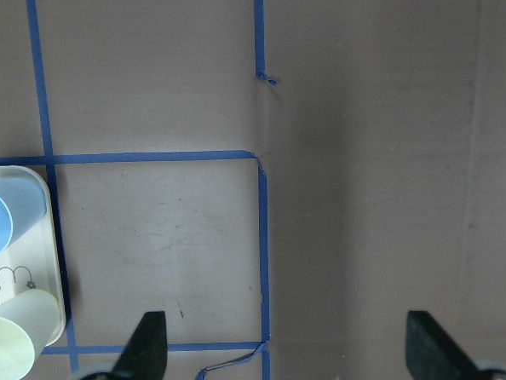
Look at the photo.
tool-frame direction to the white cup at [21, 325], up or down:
down
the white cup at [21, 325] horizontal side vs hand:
left
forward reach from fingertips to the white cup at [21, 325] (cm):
22.3
